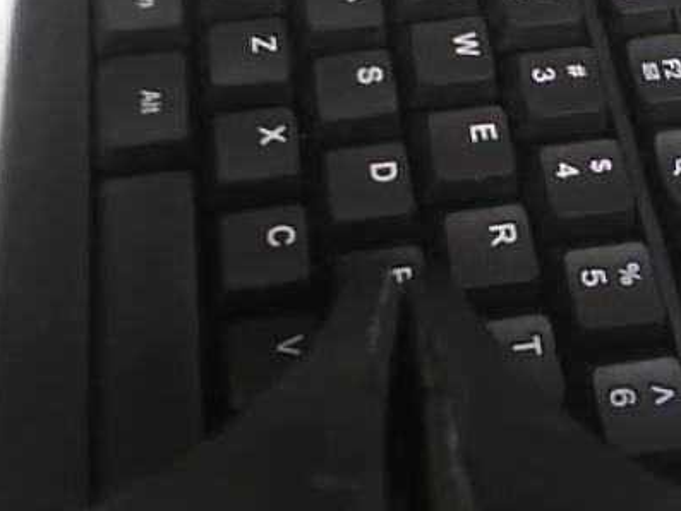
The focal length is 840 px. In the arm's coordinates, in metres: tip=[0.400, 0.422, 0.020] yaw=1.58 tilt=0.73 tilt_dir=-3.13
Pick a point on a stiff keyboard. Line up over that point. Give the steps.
Stiff keyboard: at (59, 186)
Where the gripper would land: (398, 383)
Offset right in the image ≈ -0.060 m
Offset up in the image ≈ 0.034 m
Image right, in the arm's axes = (cos(yaw), sin(yaw)) = (cos(1.58), sin(1.58)) = (-0.009, 1.000)
Image up, in the arm's axes = (-sin(yaw), cos(yaw)) = (-1.000, -0.009)
Move = offset right × image right + offset up × image up = -0.060 × (-0.009, 1.000) + 0.034 × (-1.000, -0.009) = (-0.033, -0.060) m
Goal = tip + move = (0.400, 0.422) + (-0.033, -0.060) = (0.367, 0.362) m
Length of the move = √((-0.033)² + (-0.060)²) = 0.068 m
Already lined up (within 0.02 m)? 0.068 ≥ 0.02, so no
